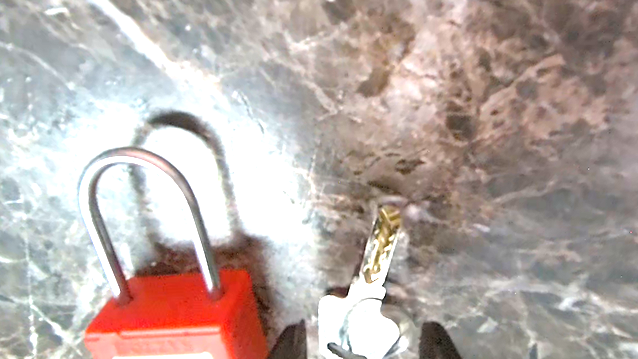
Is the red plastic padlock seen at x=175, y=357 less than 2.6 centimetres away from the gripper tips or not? Nope.
